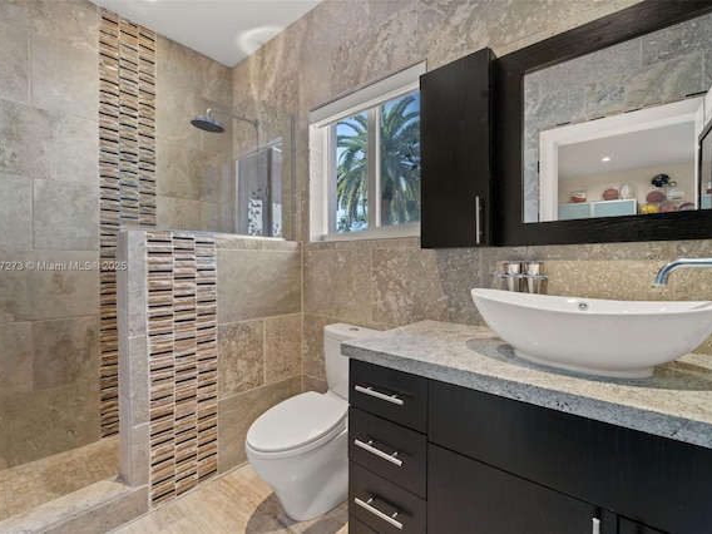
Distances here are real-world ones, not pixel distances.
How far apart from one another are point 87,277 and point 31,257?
0.27 metres

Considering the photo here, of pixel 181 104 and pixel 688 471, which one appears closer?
pixel 688 471

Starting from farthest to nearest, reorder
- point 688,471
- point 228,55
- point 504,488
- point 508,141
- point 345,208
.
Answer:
point 228,55 → point 345,208 → point 508,141 → point 504,488 → point 688,471

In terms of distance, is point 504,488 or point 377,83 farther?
point 377,83

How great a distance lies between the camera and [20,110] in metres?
1.95

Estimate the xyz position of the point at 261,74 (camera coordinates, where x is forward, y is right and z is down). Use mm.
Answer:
(2579, -701, -1438)

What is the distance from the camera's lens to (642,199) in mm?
1060

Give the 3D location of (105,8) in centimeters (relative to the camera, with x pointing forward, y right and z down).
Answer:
(224, -159, -166)

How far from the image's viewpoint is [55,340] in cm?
207

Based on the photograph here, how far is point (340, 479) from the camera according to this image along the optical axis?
162cm

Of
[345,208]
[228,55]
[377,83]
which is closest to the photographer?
[377,83]

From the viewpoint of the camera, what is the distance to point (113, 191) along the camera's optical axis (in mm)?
2231

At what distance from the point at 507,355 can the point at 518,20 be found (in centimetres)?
130

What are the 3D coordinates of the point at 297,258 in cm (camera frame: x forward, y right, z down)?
(224, -37, -5)

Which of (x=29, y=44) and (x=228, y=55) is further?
(x=228, y=55)

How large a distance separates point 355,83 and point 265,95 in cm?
93

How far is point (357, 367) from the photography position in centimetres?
114

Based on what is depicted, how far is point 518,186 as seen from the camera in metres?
1.32

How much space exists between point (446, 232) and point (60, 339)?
7.54 feet

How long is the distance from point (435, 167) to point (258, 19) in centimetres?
178

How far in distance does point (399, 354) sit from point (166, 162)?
1817 mm

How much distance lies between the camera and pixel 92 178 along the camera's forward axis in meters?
2.18

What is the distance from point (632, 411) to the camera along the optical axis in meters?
0.63
